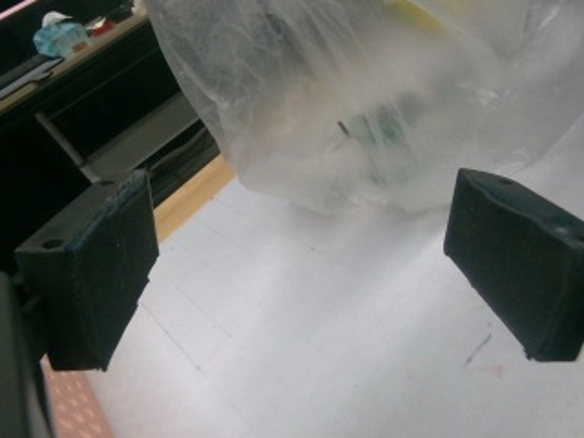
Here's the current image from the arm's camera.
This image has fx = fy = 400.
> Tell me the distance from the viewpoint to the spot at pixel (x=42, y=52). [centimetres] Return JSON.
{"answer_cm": 113.0}
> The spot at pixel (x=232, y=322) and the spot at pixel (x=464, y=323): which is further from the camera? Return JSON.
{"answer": "spot at pixel (x=232, y=322)"}
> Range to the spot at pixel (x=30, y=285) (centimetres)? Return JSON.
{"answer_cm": 6.8}
